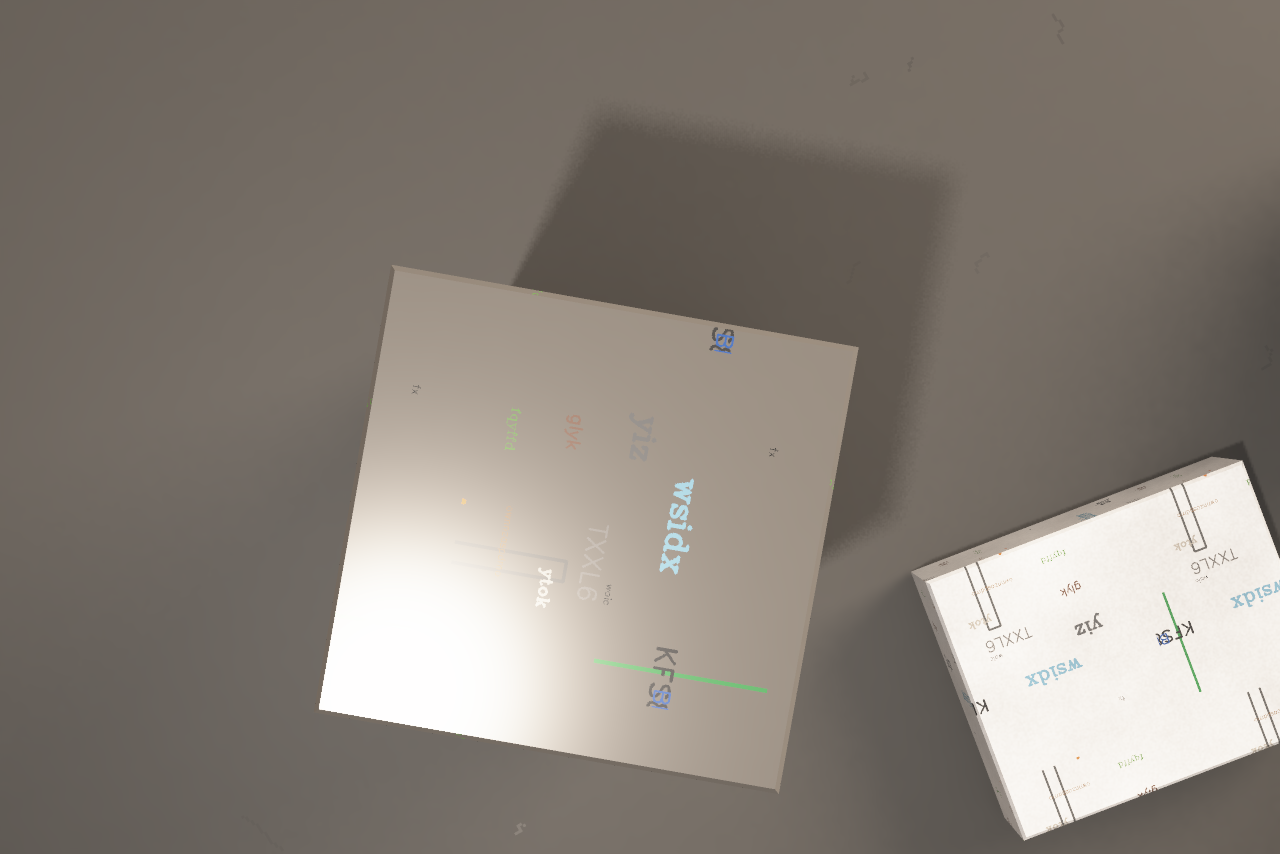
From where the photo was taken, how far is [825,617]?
50.2 cm

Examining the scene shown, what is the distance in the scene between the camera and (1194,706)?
0.475 m

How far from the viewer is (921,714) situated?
503 millimetres

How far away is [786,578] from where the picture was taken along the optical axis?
0.291 meters

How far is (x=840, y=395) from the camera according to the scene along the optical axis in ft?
0.952

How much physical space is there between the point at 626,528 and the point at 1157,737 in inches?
9.26

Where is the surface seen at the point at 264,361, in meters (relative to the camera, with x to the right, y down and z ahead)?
(-0.099, -0.017, 0.501)

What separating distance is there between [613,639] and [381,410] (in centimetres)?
5.0

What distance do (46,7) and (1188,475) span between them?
1.050 feet

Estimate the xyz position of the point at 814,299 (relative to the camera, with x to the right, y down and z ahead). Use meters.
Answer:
(0.046, -0.034, 0.500)

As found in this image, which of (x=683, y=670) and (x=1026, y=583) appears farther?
(x=1026, y=583)

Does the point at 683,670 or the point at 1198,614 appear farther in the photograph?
the point at 1198,614

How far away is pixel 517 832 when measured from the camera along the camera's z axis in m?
0.503

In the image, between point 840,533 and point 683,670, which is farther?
point 840,533

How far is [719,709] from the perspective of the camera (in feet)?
0.955

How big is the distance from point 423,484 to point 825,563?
228 mm

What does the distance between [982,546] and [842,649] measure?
46 millimetres

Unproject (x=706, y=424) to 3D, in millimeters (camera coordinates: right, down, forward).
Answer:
(10, 0, 290)

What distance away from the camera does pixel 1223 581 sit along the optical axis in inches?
18.68

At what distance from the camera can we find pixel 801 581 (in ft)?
0.954

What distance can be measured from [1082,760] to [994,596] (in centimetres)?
4.7
